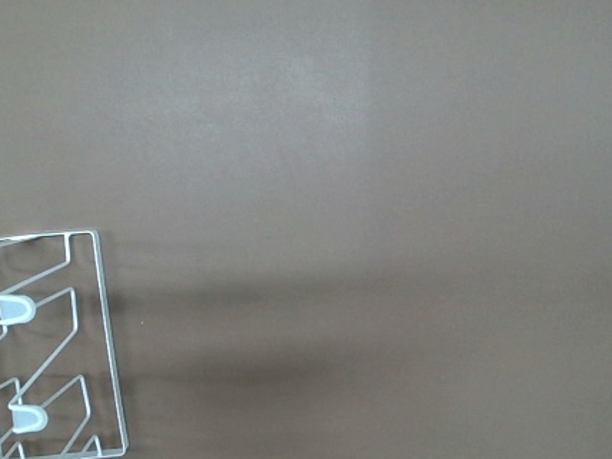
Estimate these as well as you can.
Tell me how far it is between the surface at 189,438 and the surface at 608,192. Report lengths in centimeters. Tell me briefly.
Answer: The estimated distance from the surface at 608,192 to the surface at 189,438 is 46.9 cm.
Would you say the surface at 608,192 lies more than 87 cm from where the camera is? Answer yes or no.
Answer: no
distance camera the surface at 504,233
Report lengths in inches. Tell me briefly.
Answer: The distance between the lens and the surface at 504,233 is 21.4 in.
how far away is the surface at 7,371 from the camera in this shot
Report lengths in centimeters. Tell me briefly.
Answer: The surface at 7,371 appears at a camera distance of 51.6 cm.
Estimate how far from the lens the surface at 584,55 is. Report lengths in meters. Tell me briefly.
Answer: The range from the camera to the surface at 584,55 is 0.533 m.
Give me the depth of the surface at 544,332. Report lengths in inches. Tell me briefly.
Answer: The surface at 544,332 is at a depth of 21.9 in.
